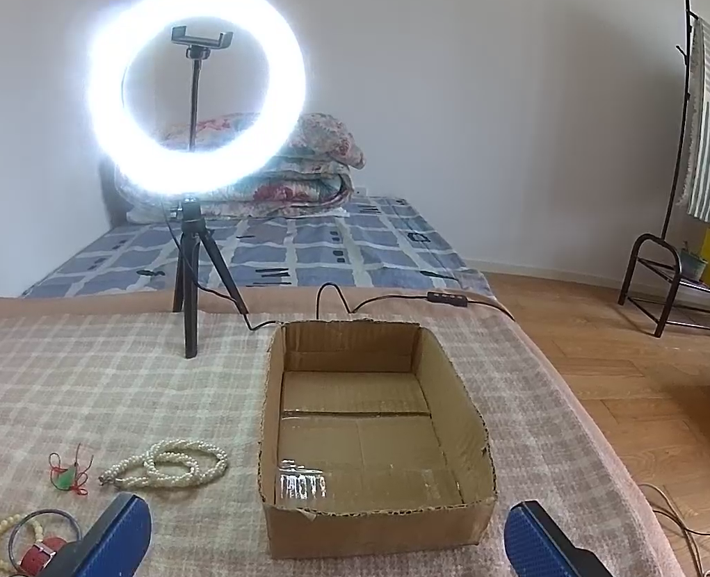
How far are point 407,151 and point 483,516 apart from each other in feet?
5.424

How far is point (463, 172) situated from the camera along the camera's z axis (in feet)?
5.844

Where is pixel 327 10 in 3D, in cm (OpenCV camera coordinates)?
(-8.3, -114.6, 147.7)

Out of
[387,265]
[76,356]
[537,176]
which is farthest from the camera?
[537,176]

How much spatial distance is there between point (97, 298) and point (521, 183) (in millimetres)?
1735

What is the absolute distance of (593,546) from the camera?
272 millimetres

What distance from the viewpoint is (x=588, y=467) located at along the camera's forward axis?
1.162 ft

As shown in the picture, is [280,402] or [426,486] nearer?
[426,486]

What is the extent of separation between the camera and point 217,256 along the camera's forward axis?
0.571m

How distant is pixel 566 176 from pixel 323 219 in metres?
1.236

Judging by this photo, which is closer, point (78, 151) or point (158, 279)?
point (158, 279)

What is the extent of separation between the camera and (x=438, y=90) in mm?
1635

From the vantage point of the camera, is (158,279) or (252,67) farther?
(252,67)

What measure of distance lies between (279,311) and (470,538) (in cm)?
45.0

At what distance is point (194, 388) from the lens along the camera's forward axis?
44.4 cm

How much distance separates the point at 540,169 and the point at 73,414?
1.943 m

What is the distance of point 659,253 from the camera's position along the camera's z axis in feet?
5.758

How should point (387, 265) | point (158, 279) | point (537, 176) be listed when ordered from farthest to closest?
point (537, 176), point (387, 265), point (158, 279)

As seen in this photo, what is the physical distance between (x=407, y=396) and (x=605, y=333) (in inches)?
54.30

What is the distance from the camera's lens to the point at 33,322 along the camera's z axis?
566 millimetres

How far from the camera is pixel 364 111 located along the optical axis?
5.430 feet

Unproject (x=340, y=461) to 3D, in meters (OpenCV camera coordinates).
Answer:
(-0.012, 0.151, 0.355)

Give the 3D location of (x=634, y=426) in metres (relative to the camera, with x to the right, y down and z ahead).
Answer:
(0.778, 0.332, 0.950)
